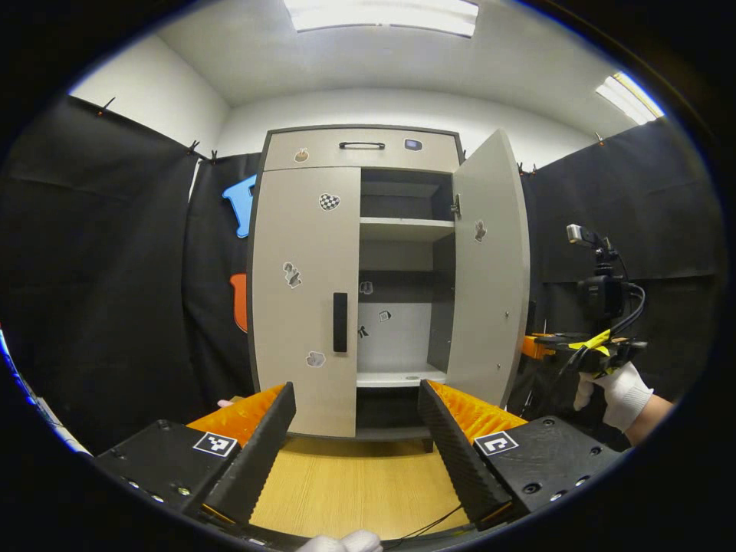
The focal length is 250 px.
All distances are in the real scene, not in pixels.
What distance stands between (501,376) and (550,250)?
39.38 inches

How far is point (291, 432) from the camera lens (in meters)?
0.478

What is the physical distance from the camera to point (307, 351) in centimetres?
47.6

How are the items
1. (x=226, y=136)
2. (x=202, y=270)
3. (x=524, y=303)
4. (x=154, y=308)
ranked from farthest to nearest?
1. (x=226, y=136)
2. (x=202, y=270)
3. (x=154, y=308)
4. (x=524, y=303)

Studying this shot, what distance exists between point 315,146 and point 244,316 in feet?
2.480

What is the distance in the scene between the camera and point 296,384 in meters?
0.477

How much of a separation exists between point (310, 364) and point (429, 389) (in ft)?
1.324

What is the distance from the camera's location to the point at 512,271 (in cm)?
28.8

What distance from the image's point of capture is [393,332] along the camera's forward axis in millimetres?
745

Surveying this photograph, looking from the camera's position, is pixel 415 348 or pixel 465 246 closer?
pixel 465 246

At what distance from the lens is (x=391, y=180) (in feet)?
1.841

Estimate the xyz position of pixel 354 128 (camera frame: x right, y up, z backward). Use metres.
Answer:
(-0.030, 0.399, -0.486)

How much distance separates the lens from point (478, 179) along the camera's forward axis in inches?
14.47

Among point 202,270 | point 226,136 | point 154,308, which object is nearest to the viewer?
point 154,308

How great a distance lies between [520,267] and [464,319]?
19.9cm

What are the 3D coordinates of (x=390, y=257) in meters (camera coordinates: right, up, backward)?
(0.069, 0.062, -0.737)

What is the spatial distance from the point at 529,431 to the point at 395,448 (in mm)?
718

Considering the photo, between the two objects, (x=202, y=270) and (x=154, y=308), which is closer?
(x=154, y=308)

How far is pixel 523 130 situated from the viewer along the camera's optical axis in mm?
1237

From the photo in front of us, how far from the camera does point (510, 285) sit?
0.951ft

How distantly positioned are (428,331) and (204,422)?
731mm

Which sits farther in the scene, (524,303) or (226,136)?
(226,136)

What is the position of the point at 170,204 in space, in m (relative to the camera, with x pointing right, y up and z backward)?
(-0.766, 0.323, -0.686)
